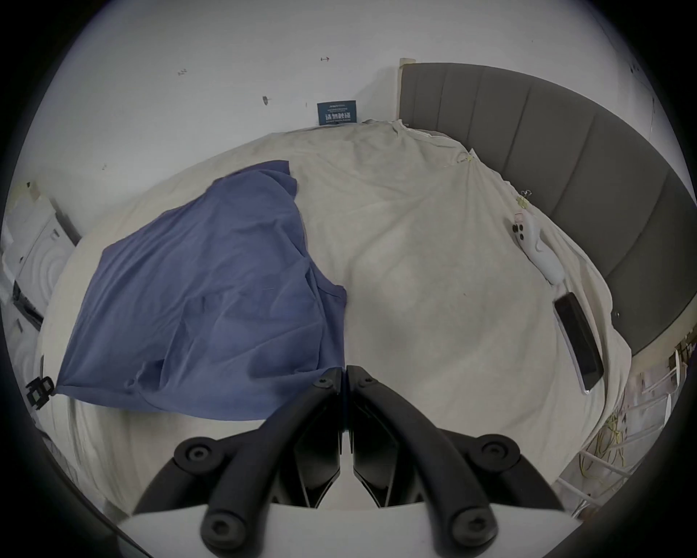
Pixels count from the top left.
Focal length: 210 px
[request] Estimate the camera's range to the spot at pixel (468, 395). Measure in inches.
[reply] 6 inches.
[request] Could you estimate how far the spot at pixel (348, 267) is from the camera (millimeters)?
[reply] 248 millimeters.
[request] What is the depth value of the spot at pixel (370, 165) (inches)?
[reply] 16 inches.
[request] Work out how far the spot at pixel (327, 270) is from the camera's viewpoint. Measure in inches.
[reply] 10 inches.
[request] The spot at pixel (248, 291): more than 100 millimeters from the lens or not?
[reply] Yes.
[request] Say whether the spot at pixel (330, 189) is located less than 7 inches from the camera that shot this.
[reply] No.
